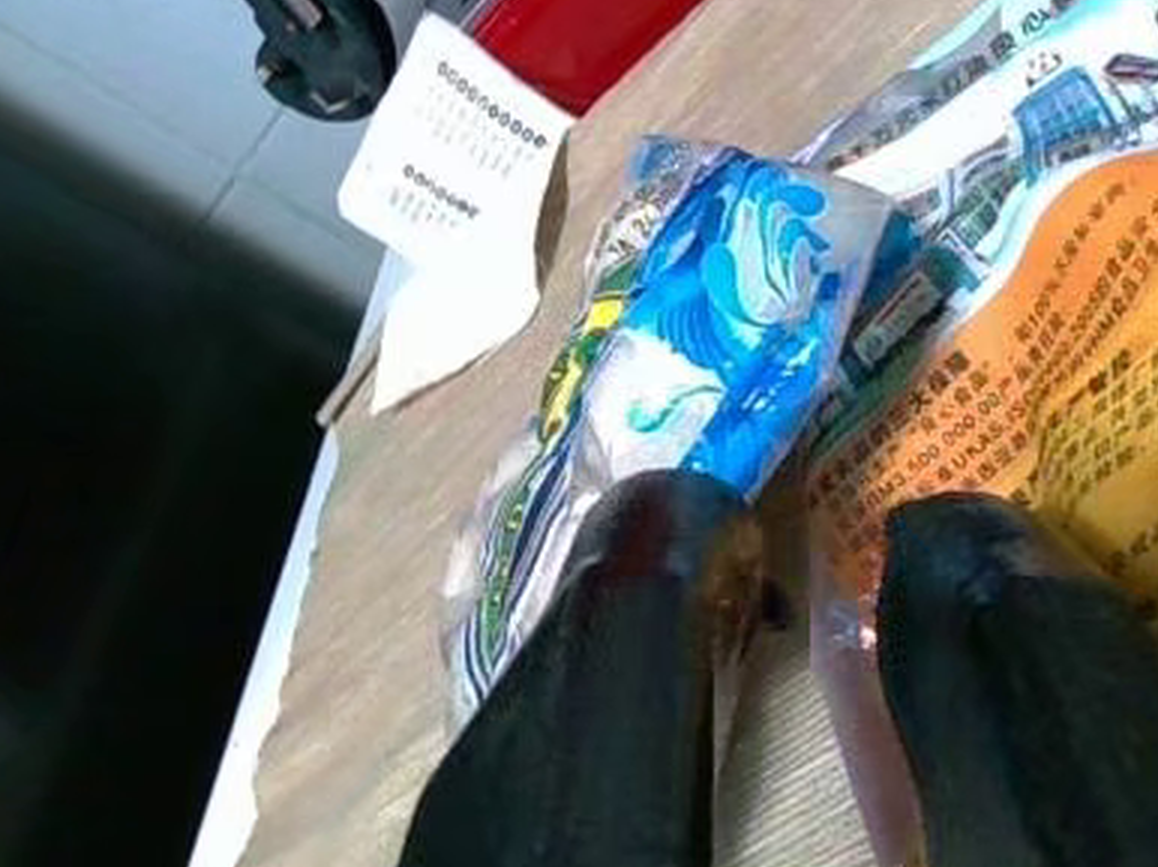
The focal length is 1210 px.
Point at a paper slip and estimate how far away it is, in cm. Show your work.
Position in the image: (457, 154)
Edges: (410, 395), (477, 47)
Size in pixels = √((477 − 410)² + (395 − 47)²) = 354 px
Physical size ≈ 10.1 cm
Depth = focal length × physical size ÷ size in pixels = 1210 × 10.1 ÷ 354 = 34.5 cm
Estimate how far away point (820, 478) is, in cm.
15.0
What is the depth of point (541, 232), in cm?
33.3
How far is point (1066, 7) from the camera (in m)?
0.148
